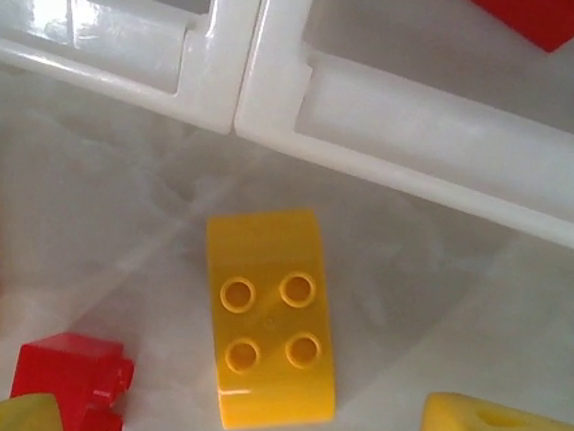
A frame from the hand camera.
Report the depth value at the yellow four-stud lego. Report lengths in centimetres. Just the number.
14.2

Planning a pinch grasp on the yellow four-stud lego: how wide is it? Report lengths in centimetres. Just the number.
3.1

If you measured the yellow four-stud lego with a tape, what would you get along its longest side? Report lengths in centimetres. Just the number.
6.0

